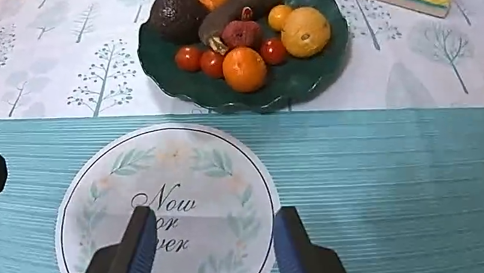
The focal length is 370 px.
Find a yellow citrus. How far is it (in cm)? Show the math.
Pixel: (305, 31)
Opposite edges: (293, 8), (316, 54)
Size in pixels = √((316 − 293)² + (54 − 8)²) = 51 px
Physical size ≈ 5.4 cm
Distance = focal length × physical size / size in pixels = 370 × 5.4 / 51 = 39.2 cm
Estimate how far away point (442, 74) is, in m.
0.36
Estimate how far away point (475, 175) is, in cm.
28.1
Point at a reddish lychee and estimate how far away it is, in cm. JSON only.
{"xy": [242, 34], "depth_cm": 36.3}
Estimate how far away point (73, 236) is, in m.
0.30
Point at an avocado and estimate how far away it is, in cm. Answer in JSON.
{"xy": [175, 15], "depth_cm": 39.6}
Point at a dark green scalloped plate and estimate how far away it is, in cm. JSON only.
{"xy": [308, 81], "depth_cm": 34.8}
